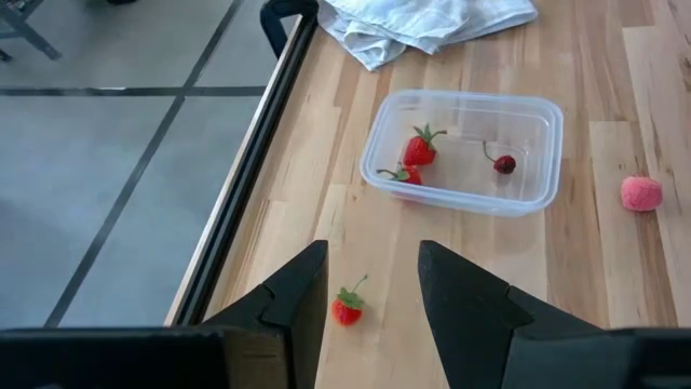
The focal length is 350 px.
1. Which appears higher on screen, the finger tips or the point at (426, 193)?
The point at (426, 193)
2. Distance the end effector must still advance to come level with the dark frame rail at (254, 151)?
Approximately 33.7 cm
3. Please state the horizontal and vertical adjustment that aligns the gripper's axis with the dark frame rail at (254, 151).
13.0 cm left, 4.0 cm down
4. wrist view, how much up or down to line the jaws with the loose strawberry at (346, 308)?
14.5 cm down
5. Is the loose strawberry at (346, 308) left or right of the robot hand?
Left
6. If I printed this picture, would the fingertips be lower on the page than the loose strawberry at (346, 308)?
No
